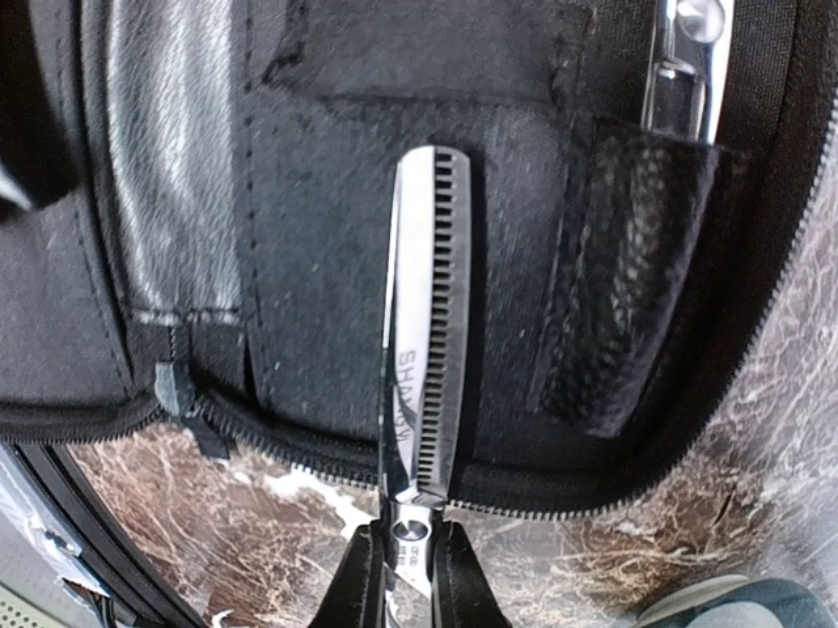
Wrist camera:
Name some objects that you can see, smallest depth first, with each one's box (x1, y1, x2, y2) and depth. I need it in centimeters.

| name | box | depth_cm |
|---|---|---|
| silver metal scissors | [380, 147, 471, 627] | 6.5 |
| black zippered case | [0, 0, 838, 517] | 7.4 |

